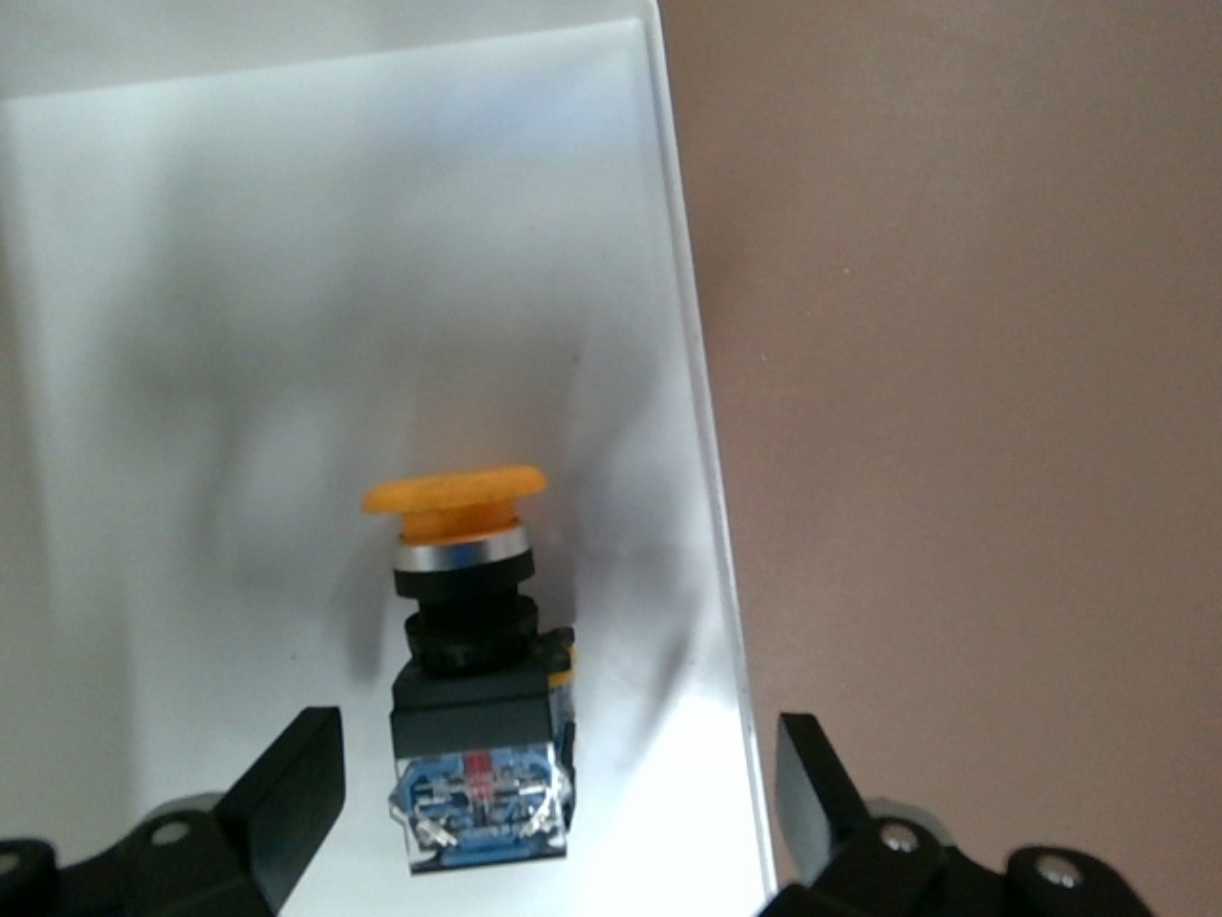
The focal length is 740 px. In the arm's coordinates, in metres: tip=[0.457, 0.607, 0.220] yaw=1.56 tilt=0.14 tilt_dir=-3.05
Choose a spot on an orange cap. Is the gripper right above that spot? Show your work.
Orange cap: at (468, 505)
Going straight down, the gripper lands at: (567, 730)
Error right in the picture: about -0.021 m
Error up in the picture: about 0.050 m
Picture right, in the arm's axes = (cos(yaw), sin(yaw)) = (cos(1.56), sin(1.56)) = (0.011, 1.000)
Picture up, in the arm's axes = (-sin(yaw), cos(yaw)) = (-1.000, 0.011)
Move = error right * picture right + error up * picture up = -0.021 * (0.011, 1.000) + 0.050 * (-1.000, 0.011) = (-0.050, -0.020) m
Goal = tip + move = (0.457, 0.607) + (-0.050, -0.020) = (0.407, 0.587) m
Distance to move = sqrt((-0.050)^2 + (-0.020)^2) = 0.054 m
Lined up (within 0.02 m)? 0.054 >= 0.02, so no
